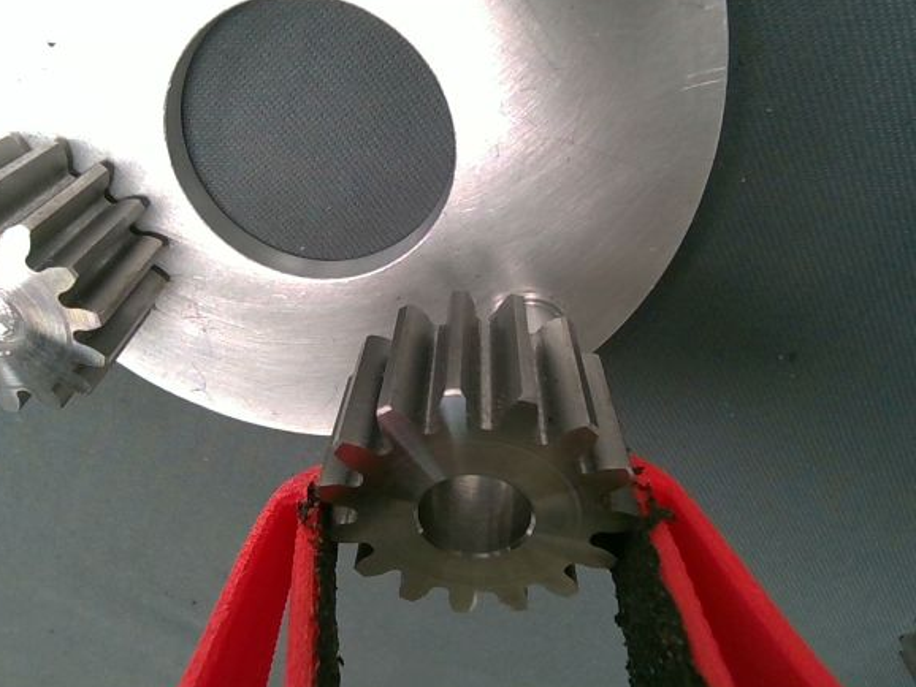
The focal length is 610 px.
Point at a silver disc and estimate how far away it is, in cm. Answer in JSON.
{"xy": [576, 53], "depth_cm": 9.4}
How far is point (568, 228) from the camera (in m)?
0.110
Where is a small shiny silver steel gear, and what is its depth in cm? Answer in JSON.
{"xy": [30, 274], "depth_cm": 8.9}
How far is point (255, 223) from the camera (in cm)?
11.8
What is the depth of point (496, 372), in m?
0.078
